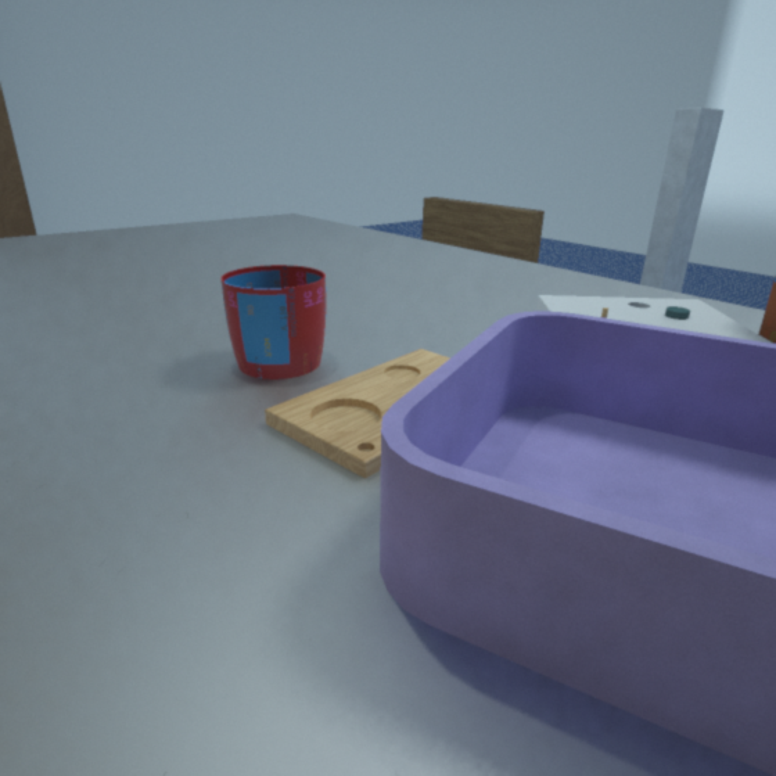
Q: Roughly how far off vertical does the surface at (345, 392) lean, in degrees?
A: 88 deg
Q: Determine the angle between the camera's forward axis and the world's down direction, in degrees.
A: 65 deg
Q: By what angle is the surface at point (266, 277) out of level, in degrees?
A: 89 deg
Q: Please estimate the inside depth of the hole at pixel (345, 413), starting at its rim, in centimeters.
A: 0.5 cm
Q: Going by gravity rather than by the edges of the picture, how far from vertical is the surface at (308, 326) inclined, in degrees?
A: 3 deg
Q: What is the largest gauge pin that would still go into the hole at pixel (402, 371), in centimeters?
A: 2.4 cm
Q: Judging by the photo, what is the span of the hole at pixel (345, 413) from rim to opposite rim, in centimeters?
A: 4.0 cm
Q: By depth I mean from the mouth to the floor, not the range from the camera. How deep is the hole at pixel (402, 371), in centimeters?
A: 0.3 cm
